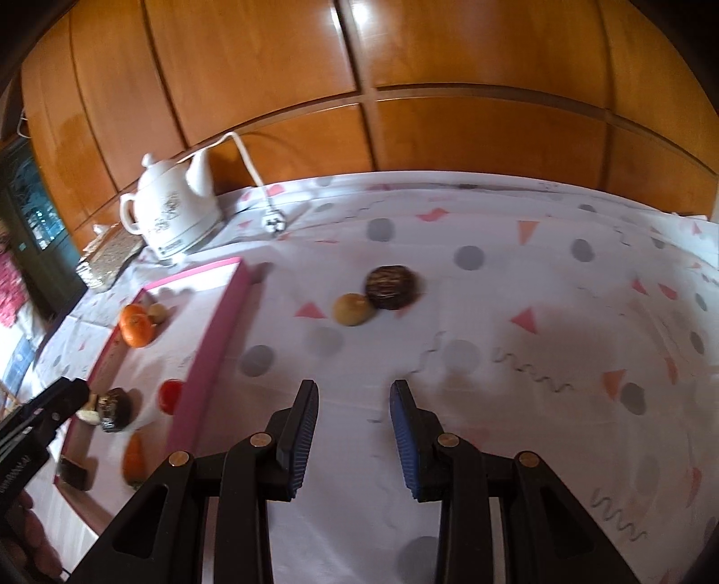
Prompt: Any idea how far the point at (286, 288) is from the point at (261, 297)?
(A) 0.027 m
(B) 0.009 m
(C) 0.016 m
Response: (A)

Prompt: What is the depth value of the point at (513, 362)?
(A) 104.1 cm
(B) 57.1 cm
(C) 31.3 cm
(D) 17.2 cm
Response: (D)

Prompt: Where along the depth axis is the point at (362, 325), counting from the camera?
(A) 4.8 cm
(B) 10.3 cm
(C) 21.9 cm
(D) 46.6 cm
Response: (C)

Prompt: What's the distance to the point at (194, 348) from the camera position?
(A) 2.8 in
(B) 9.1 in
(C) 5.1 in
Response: (B)

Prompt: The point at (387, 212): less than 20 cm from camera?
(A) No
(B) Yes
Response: (A)

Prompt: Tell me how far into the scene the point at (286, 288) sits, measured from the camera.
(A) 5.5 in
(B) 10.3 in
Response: (B)

